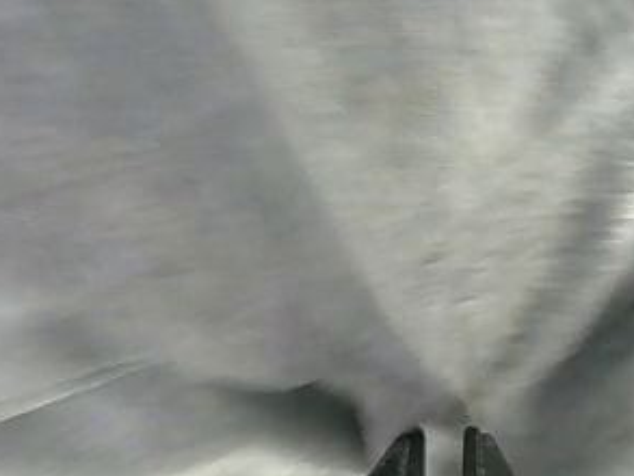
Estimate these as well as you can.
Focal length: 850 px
How far does the camera sit from the surface at (130,20), in millimetres? Return JSON.
Answer: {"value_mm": 107}
How far does the camera sit from the surface at (254,319), in millimetres? Return JSON.
Answer: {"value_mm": 133}
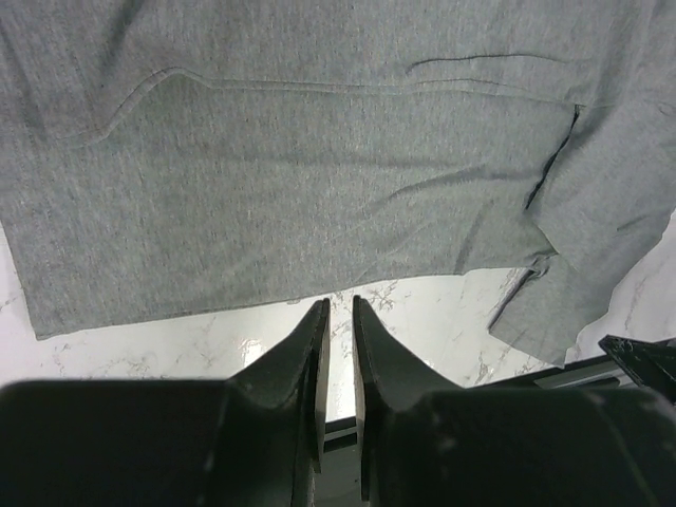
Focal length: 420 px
How far does the camera sit from the surface at (189,162), in millimetres? Return JSON.
Answer: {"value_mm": 233}
How far does the camera sit from the surface at (323,342), in millimetres? Return JSON.
Answer: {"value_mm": 113}
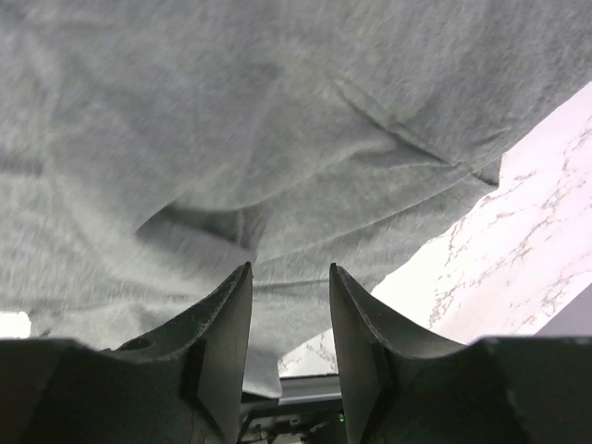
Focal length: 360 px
How far does the camera sit from the surface at (342,326), in millimetres? Return JSON.
Answer: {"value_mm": 104}
How far does the camera sit from the surface at (325,85), in millimetres? Return JSON.
Answer: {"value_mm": 168}
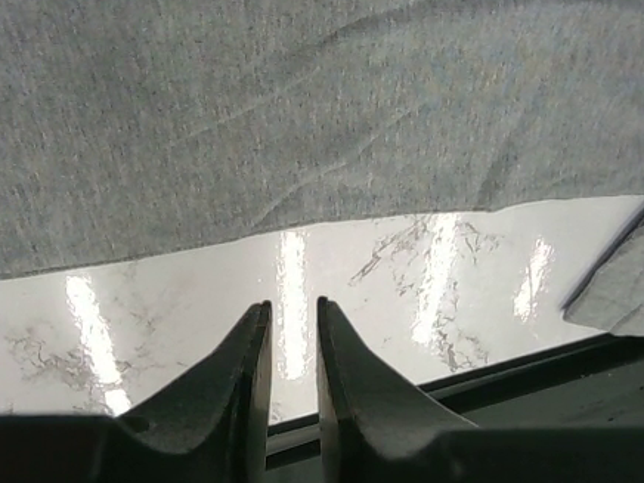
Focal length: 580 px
How far does the camera sit from the surface at (372,374), in millimetres? Return JSON.
Answer: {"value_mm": 96}
How far does the camera sit from the surface at (550,316), in millimetres? Return JSON.
Answer: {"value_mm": 333}
